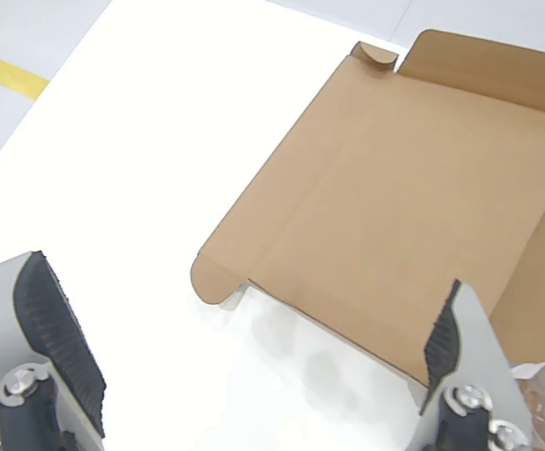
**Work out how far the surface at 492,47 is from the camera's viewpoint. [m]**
0.407

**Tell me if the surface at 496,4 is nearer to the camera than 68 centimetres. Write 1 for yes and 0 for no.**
0

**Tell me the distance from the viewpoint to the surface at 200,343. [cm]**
40.1

